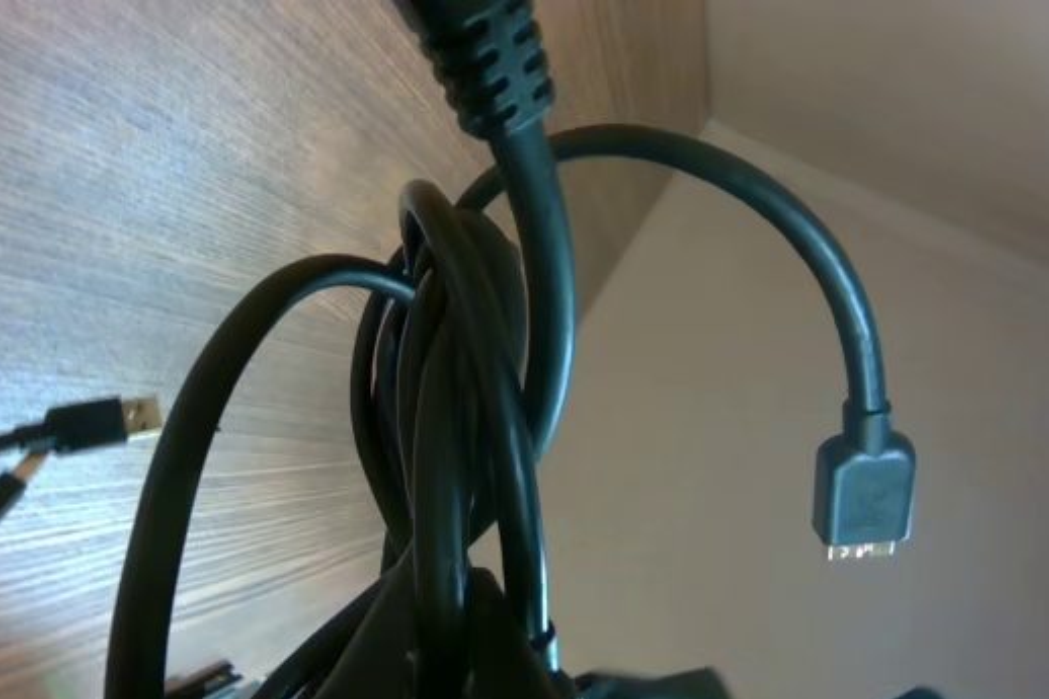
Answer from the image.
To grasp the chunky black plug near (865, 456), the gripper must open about 22 millimetres.
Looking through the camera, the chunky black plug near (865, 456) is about 147 millimetres away.
